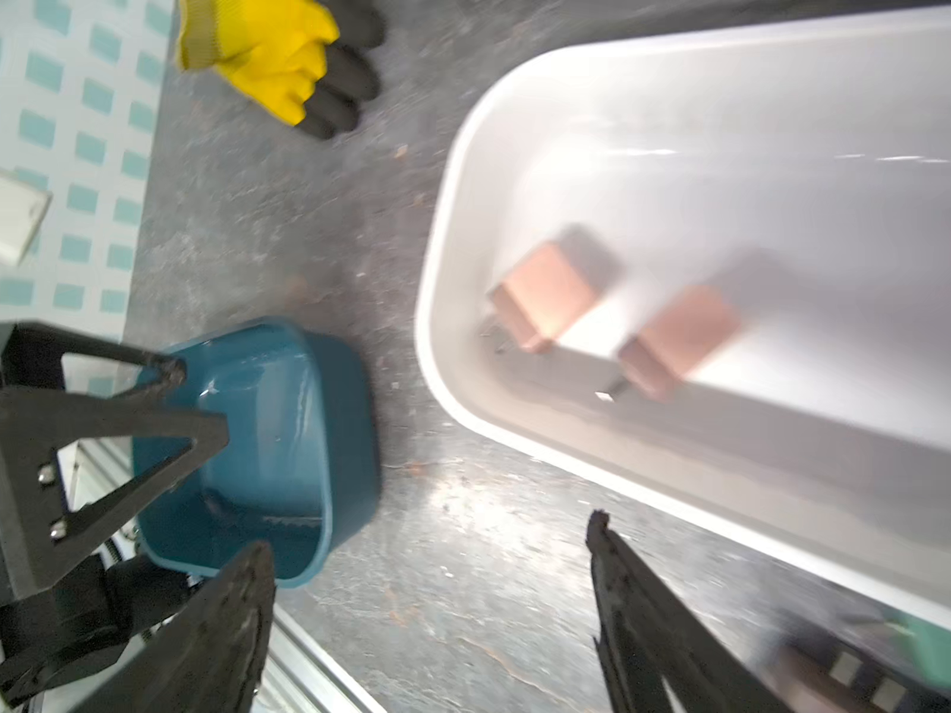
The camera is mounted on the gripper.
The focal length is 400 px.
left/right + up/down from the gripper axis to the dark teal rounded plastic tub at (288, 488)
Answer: 0.126 meters to the left, then 0.172 meters down
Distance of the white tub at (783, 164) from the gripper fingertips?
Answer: 0.229 meters
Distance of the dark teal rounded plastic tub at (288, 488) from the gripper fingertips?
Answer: 0.292 meters
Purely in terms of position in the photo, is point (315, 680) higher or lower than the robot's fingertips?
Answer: lower
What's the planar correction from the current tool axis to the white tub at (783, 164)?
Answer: 0.164 meters to the right, then 0.076 meters up
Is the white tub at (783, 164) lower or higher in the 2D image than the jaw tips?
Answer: higher
